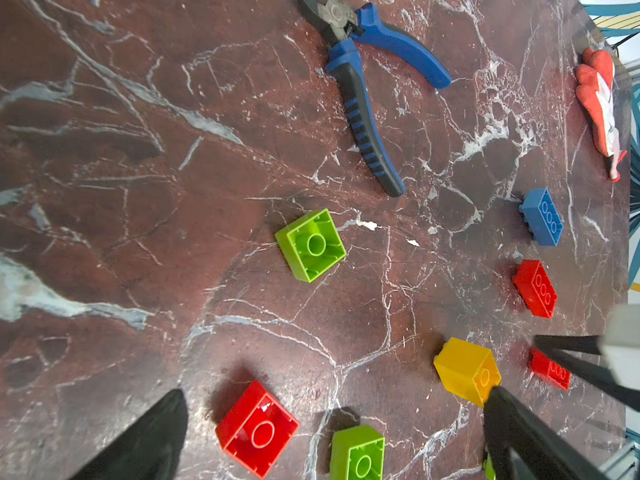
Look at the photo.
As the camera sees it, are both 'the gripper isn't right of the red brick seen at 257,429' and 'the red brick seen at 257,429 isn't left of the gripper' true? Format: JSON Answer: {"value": "no"}
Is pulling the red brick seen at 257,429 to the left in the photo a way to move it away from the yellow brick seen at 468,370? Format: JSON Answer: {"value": "yes"}
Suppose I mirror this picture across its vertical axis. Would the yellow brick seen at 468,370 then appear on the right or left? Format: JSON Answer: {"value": "left"}
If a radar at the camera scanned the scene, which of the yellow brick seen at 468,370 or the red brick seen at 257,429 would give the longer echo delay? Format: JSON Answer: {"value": "the yellow brick"}
